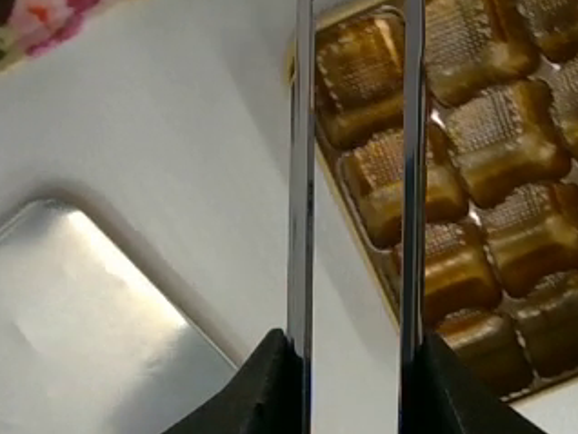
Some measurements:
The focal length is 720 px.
Measured from the camera, the surface at (126, 356) is 36.0 cm away.
The camera is separated from the surface at (22, 37) by 31.4 cm.
Between the surface at (546, 42) and the surface at (159, 82), the object deeper in the scene is the surface at (159, 82).
The Euclidean distance from the surface at (22, 37) to the surface at (437, 211) measures 18.7 cm.
